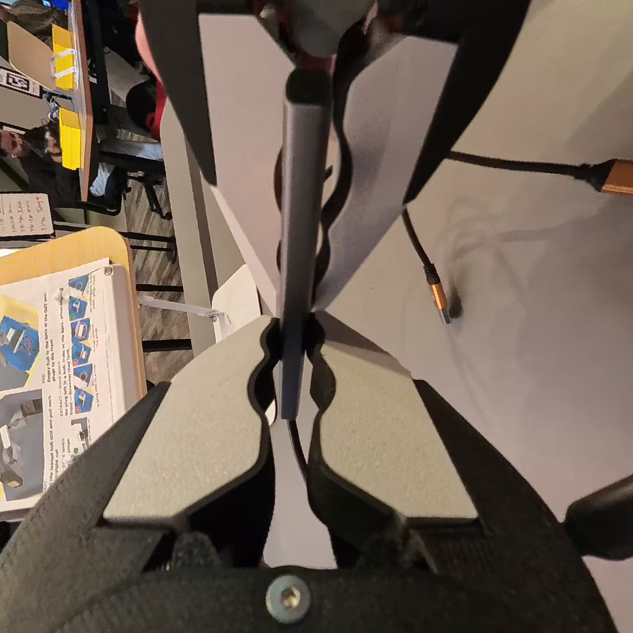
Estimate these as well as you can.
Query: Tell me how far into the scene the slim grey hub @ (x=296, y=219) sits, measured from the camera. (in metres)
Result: The camera is separated from the slim grey hub @ (x=296, y=219) by 0.084 m.
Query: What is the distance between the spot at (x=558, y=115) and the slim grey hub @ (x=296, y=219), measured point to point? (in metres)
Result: Measured in 3D, the distance from the spot at (x=558, y=115) to the slim grey hub @ (x=296, y=219) is 0.203 m.
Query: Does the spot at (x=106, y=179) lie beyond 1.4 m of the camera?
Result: yes
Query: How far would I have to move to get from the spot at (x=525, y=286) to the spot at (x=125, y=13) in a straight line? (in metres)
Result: The real-world distance between the spot at (x=525, y=286) and the spot at (x=125, y=13) is approximately 3.790 m.
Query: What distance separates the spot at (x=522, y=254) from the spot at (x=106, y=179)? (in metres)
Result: From the spot at (x=522, y=254) to the spot at (x=106, y=179) it is 3.303 m.
